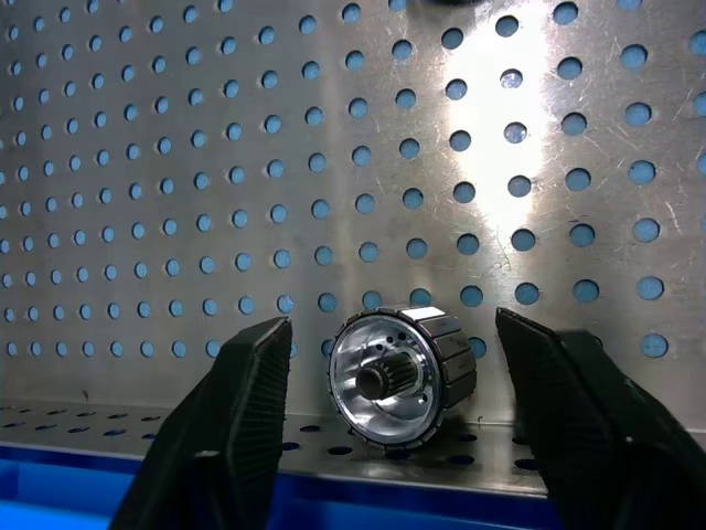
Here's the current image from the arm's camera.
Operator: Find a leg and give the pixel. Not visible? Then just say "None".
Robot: None
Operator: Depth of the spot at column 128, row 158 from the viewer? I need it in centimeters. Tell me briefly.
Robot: The z-distance from the camera to the spot at column 128, row 158 is 17.6 cm.
